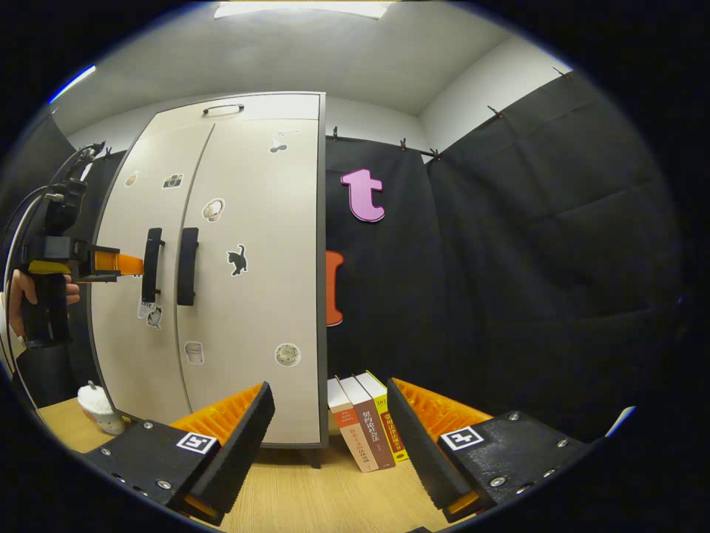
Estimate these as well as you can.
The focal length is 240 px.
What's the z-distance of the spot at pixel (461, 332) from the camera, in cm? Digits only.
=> 82.9
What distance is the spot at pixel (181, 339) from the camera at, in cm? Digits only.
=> 30.4
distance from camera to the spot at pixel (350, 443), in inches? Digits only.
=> 12.9
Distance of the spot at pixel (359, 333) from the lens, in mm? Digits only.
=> 837
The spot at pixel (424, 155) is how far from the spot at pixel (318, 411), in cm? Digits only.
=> 132.8
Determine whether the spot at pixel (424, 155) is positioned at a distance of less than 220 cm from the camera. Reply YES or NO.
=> YES
